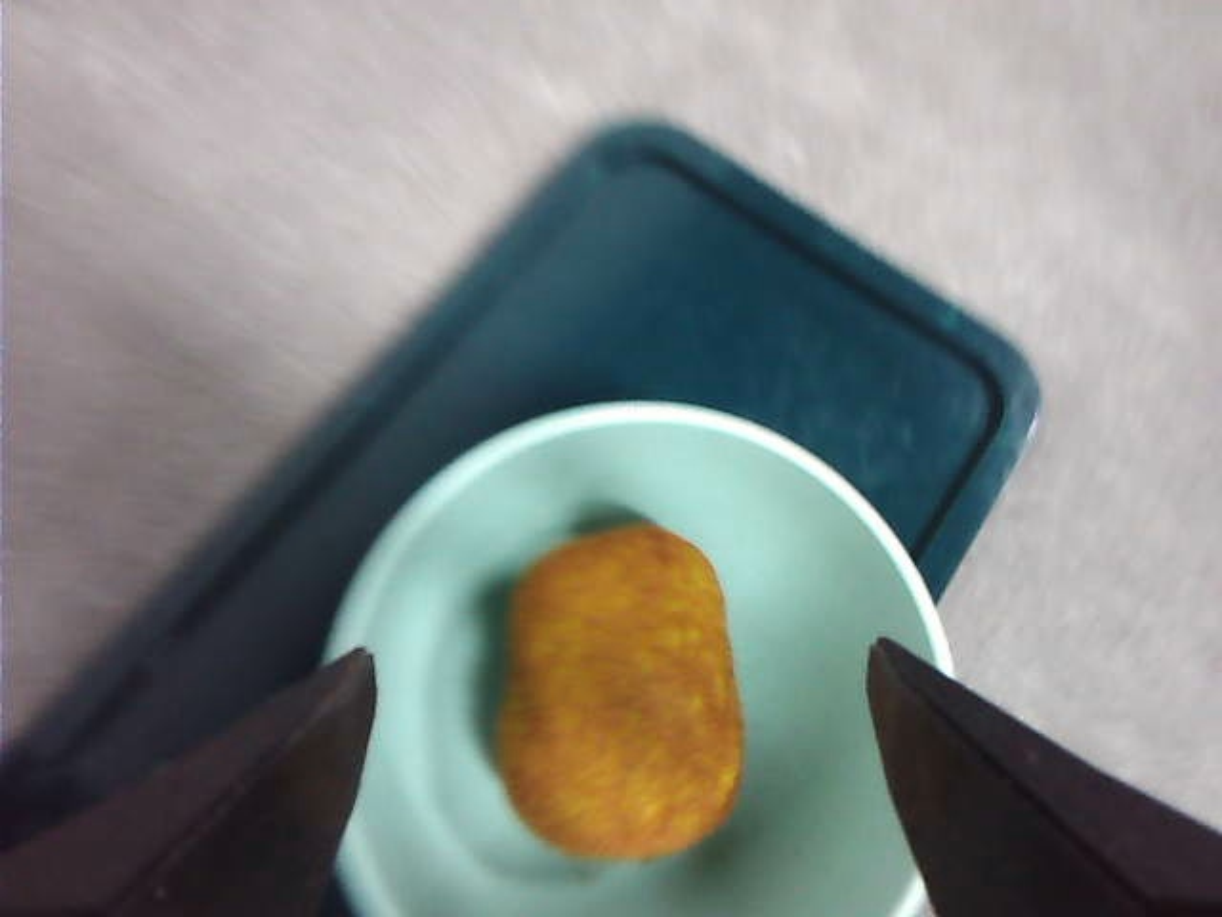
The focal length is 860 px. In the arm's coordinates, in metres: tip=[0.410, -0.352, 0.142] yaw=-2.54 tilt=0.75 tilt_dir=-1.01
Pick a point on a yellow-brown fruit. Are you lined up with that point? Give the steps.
Yellow-brown fruit: at (621, 694)
Going straight down, the gripper lands at: (620, 716)
Gap right in the image ≈ 0.000 m
Gap up in the image ≈ 0.005 m
Image right, in the arm's axes = (cos(yaw), sin(yaw)) = (cos(-2.54), sin(-2.54)) = (-0.824, -0.566)
Image up, in the arm's axes = (-sin(yaw), cos(yaw)) = (0.566, -0.824)
Move = gap right * image right + gap up * image up = 0.000 * (-0.824, -0.566) + 0.005 * (0.566, -0.824) = (0.003, -0.004) m
Goal = tip + move = (0.410, -0.352) + (0.003, -0.004) = (0.413, -0.356) m
Length of the move = sqrt(0.003^2 + (-0.004)^2) = 0.005 m
Lined up (within 0.02 m)? 0.005 < 0.02, so yes
